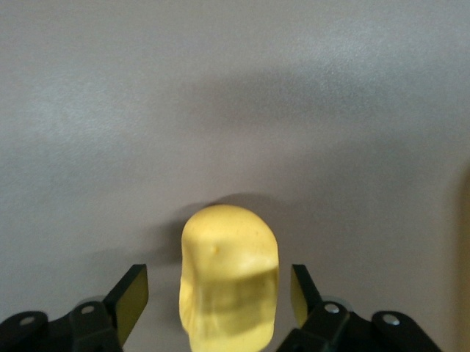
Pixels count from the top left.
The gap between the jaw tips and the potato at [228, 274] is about 3.4 cm.
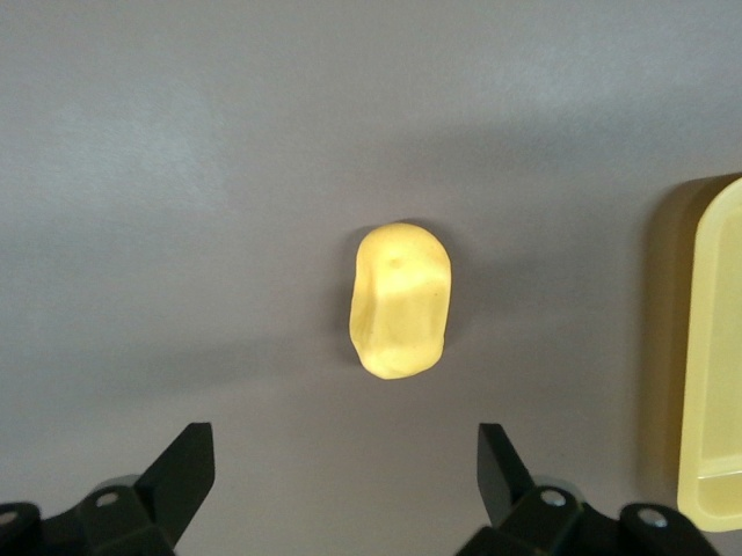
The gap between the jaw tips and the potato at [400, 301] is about 10.0 cm.
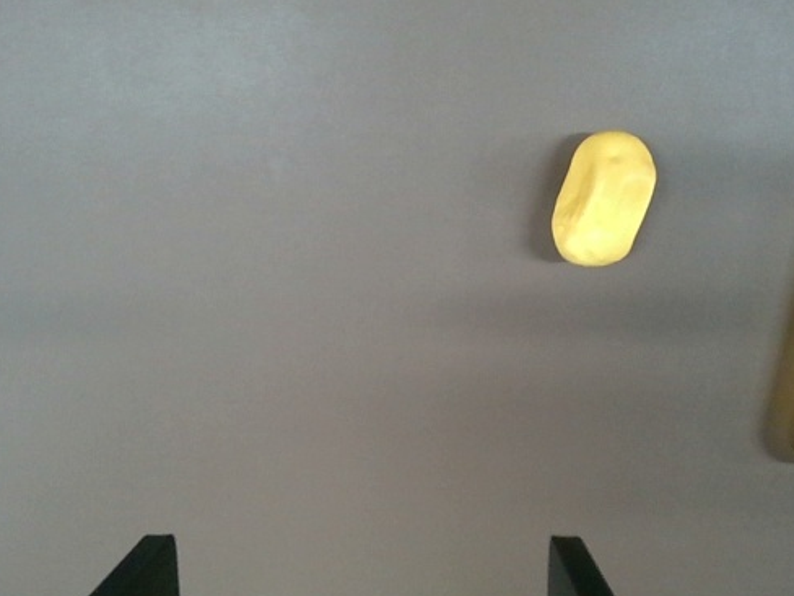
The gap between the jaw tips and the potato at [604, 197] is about 31.7 cm.
